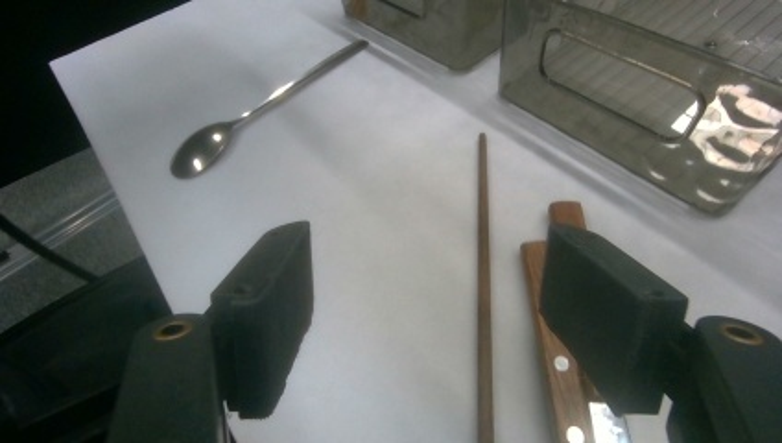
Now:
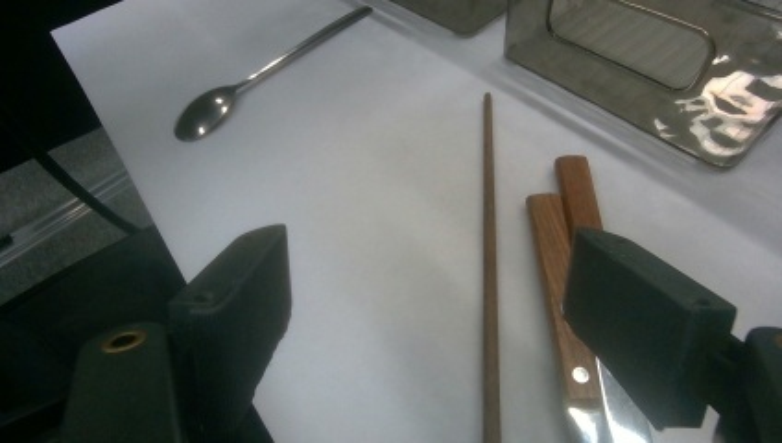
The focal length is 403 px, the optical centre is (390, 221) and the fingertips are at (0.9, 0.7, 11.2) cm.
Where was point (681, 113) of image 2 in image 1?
[673, 159]
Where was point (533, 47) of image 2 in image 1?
[527, 86]
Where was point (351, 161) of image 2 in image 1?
[346, 202]
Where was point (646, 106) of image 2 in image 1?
[638, 149]
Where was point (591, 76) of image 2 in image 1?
[583, 118]
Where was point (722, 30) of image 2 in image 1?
[706, 84]
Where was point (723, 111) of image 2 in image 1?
[714, 160]
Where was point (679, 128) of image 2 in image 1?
[671, 173]
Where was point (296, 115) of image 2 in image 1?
[292, 153]
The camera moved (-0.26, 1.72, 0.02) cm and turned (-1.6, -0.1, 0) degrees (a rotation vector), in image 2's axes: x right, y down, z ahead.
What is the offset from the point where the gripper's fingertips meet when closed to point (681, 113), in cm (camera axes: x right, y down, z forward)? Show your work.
In image 1: (673, 159)
Lens distortion: small
With the camera's turn undone = (673, 159) rotated by (1.6, 0.1, 0) degrees = (675, 147)
Parallax in y = 147 - 113 = 34 px
Pixels from centre = 147 - 221 = -74 px
Depth = (focal length * move down - pixels from centre * move ahead) / parallax = (403 * 1.72 - (-74) * 0.02) / 34 = (693.16 - (-1.48)) / 34 = 694.64 / 34 = 20.4 cm
Right of the camera ≈ 14.9 cm
Down from the camera ≈ -5.5 cm
From the fingertips = (right, down, depth) - fingertips = (14.9, -5.5, 20.4) - (0.9, 0.7, 11.2) = (14.0, -6.2, 9.2) cm
Between the fingers? no
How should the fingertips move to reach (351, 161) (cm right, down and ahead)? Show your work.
In image 1: (346, 202)
Lens distortion: small
With the camera's turn undone = (346, 202) rotated by (1.6, 0.1, 0) degrees = (347, 191)
Parallax in y = 191 - 161 = 30 px
Pixels from centre = 191 - 221 = -30 px
Depth = (focal length * move down - pixels from centre * move ahead) / parallax = (403 * 1.72 - (-30) * 0.02) / 30 = (693.16 - (-0.6)) / 30 = 693.76 / 30 = 23.1 cm
Right of the camera = (x - centre x) * depth / focal length = (351 - 390) * 23.1 / 403 = -2.2 cm
Down from the camera = (y - centre y) * depth / focal length = (161 - 221) * 23.1 / 403 = -3.4 cm
From the fingertips = (right, down, depth) - fingertips = (-2.2, -3.4, 23.1) - (0.9, 0.7, 11.2) = (-3.1, -4.1, 11.9) cm
Between the fingers? no
